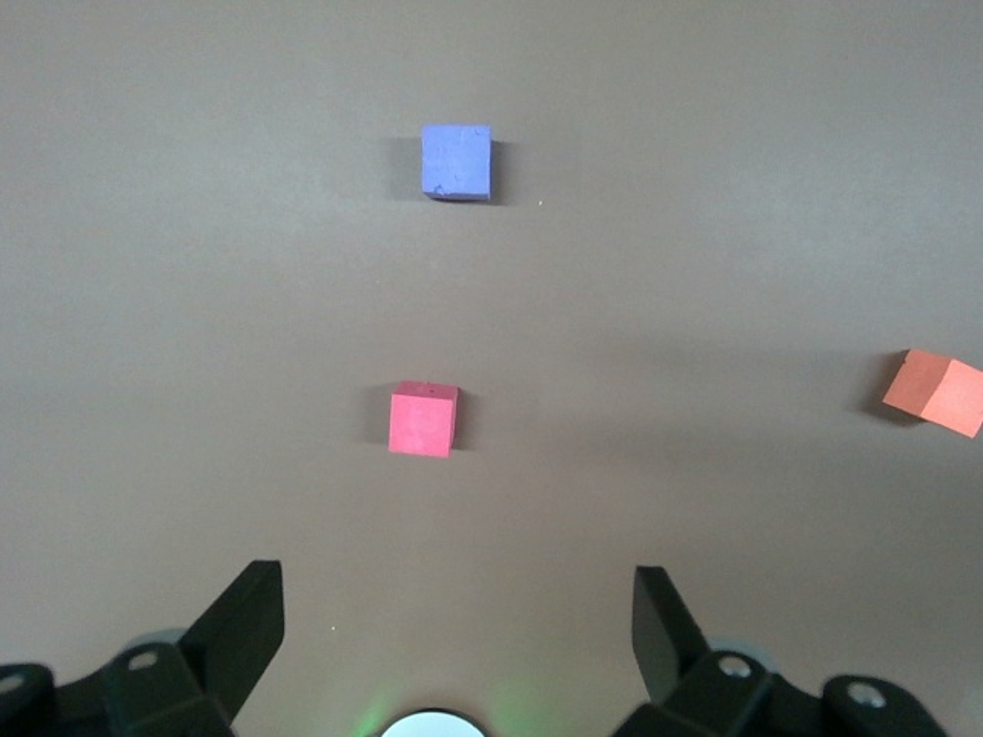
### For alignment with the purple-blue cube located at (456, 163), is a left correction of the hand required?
yes

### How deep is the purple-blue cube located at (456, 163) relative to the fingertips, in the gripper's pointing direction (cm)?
39.0cm from the fingertips.

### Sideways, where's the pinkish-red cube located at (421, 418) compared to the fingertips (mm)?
That's 63mm left.

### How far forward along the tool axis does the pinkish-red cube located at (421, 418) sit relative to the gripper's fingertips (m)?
About 0.419m, forward only.

